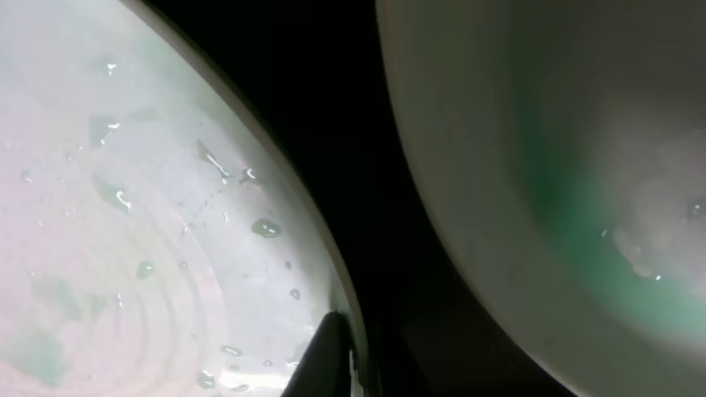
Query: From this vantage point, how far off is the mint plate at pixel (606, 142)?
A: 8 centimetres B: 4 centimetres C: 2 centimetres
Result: A
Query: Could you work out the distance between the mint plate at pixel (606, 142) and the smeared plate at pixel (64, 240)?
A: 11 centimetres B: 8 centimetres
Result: A
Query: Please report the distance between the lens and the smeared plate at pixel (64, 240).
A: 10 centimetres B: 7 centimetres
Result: A
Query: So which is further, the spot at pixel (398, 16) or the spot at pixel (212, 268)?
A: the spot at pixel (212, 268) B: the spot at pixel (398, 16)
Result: A
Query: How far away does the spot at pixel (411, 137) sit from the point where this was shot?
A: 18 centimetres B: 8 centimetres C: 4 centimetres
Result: B
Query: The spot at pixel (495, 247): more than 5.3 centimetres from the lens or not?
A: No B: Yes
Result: B
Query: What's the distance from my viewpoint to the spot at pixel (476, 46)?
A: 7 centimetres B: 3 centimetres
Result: A
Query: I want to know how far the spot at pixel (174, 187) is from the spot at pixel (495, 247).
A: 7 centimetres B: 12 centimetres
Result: A
